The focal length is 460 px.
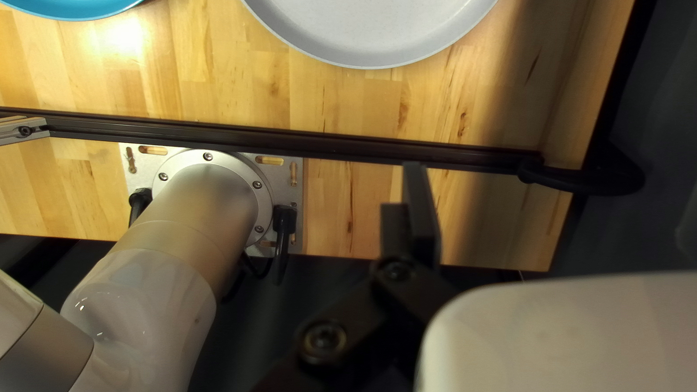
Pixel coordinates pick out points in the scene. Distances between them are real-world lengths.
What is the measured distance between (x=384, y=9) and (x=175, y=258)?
266mm

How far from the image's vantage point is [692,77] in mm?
390

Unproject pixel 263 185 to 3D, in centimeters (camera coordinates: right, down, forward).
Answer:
(-8.9, -1.1, 48.6)

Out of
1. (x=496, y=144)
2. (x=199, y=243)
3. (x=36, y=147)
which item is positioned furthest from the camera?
(x=36, y=147)

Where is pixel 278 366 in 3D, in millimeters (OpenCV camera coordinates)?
(-14, 34, 93)

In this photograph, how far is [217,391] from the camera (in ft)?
1.874

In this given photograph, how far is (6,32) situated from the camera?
16.99 inches

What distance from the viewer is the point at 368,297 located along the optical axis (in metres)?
0.104

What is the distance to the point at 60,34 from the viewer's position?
43.0 centimetres

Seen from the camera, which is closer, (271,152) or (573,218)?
(271,152)

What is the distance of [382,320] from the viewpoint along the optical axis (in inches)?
3.88

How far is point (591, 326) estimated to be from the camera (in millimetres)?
69

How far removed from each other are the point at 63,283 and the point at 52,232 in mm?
209

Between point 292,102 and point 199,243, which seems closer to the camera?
point 199,243

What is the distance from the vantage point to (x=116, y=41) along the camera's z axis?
42.9cm

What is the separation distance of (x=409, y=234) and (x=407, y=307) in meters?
0.028

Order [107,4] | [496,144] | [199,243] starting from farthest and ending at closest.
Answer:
[496,144] → [107,4] → [199,243]

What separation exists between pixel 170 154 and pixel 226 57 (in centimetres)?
12.0

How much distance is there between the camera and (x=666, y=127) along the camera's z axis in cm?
41.7

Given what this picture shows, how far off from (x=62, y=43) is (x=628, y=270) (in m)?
0.593

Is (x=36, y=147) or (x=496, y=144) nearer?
(x=496, y=144)

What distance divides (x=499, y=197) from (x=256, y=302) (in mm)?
357

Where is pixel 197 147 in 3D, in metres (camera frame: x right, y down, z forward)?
(-0.151, -0.049, 0.469)
